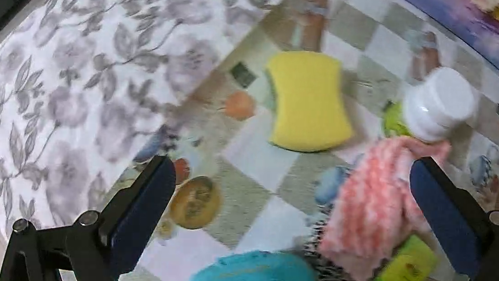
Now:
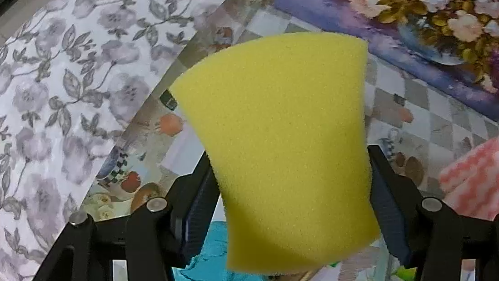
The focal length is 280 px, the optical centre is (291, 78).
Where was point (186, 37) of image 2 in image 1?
[271, 1]
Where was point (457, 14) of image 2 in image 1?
out of view
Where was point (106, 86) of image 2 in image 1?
[166, 48]
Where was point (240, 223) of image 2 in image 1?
moved
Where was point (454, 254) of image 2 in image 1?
on the gripper
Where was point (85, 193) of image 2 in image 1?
[117, 176]
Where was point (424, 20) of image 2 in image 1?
out of view
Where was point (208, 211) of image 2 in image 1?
on the gripper
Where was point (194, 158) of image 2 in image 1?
[263, 152]
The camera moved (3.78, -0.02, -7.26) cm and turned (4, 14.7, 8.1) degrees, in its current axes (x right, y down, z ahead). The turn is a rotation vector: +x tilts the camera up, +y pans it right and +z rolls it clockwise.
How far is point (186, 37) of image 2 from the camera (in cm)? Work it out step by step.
In image 1: (271, 1)
Lens distortion: too large to triangulate
Depth ≈ 41.8 cm
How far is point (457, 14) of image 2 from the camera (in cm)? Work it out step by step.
In image 1: out of view, so can't triangulate
Depth ≈ 44.2 cm
